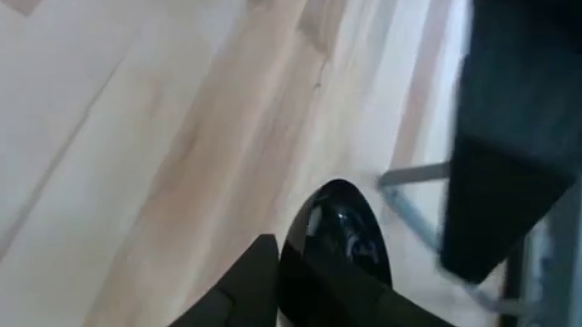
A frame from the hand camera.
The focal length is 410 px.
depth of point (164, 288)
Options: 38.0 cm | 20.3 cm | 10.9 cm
20.3 cm
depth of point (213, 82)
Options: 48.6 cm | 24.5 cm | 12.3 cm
24.5 cm
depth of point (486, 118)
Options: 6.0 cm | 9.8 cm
9.8 cm
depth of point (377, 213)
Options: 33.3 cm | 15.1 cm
33.3 cm
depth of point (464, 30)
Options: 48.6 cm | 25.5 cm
48.6 cm
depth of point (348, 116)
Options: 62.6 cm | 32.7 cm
32.7 cm
